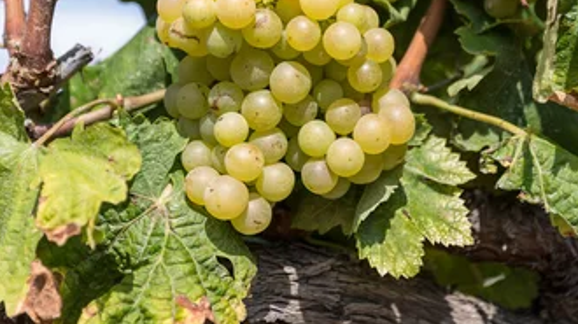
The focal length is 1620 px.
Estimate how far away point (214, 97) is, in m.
0.60
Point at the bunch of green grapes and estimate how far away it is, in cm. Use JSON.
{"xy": [277, 84], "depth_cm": 59.8}
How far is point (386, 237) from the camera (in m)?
0.61
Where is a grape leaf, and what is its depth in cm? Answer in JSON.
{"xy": [25, 193], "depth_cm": 56.5}
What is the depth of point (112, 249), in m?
0.59
